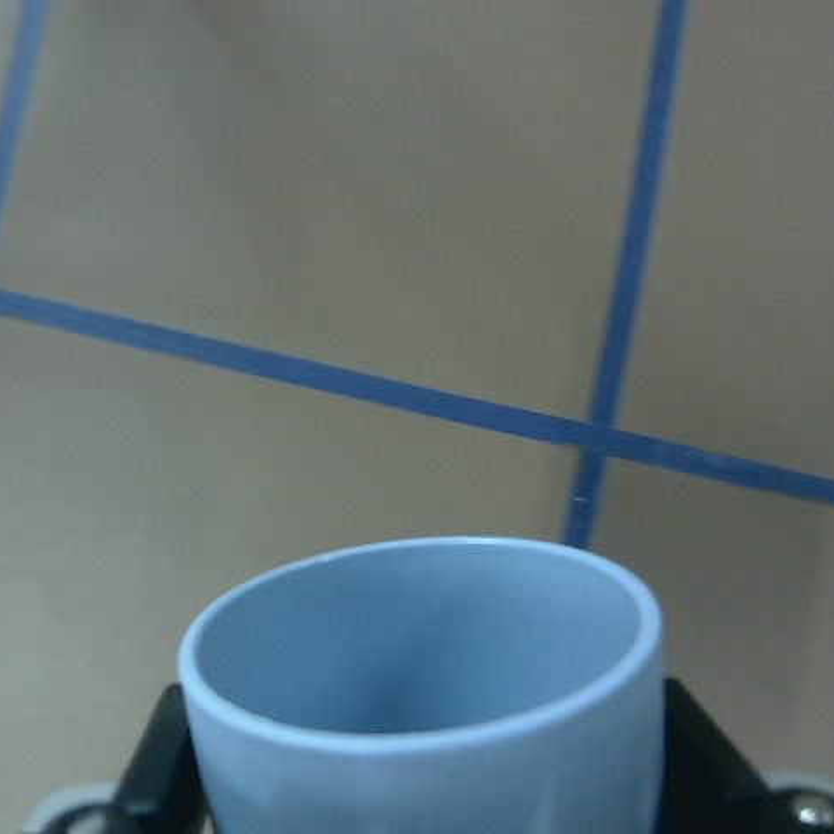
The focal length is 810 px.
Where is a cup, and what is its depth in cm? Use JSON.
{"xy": [457, 685], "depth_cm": 17.3}
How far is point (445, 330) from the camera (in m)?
0.300
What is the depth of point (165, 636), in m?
0.298
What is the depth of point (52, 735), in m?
0.298
